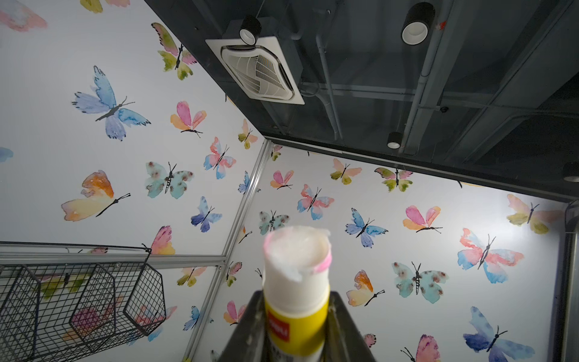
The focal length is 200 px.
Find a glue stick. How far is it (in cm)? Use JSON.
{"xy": [290, 277], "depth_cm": 6.4}
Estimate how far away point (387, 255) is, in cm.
70.4
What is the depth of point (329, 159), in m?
0.87
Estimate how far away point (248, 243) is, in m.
0.90
